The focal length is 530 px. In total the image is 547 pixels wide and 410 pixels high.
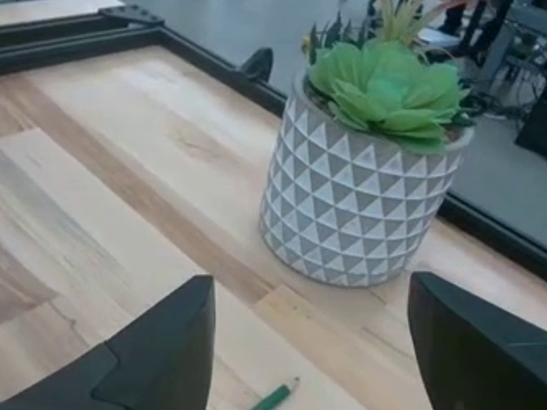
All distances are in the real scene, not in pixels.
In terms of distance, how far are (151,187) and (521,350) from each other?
406mm

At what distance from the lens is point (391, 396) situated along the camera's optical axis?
0.337 meters

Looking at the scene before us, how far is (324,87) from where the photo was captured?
1.121ft

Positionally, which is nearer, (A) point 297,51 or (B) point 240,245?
(B) point 240,245

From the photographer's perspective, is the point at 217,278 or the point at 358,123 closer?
the point at 358,123

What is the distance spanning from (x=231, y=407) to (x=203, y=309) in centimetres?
24.1

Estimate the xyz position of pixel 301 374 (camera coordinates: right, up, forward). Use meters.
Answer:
(0.017, -0.107, 0.334)

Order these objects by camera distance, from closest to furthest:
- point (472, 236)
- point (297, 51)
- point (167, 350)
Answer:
point (167, 350) → point (472, 236) → point (297, 51)

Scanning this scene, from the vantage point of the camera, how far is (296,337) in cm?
35.7

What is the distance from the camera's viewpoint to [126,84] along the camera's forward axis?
58.5 cm

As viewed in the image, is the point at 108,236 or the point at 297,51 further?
the point at 297,51

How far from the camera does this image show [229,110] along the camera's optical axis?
587 mm

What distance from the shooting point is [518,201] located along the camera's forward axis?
2270mm

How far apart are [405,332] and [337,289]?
5.8 cm

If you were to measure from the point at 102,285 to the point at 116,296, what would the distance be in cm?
1.4

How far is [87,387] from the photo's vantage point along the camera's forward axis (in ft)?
0.199

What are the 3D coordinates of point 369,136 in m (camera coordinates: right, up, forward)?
(0.059, 0.042, 0.325)

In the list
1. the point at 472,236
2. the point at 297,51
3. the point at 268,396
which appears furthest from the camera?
the point at 297,51

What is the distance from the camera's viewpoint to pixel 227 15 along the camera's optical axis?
3.365 metres

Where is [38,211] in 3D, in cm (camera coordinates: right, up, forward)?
(-17.9, -0.5, 39.9)

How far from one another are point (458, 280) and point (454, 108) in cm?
16.2

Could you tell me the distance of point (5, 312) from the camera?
32.3cm

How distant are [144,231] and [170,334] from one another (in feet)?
1.123
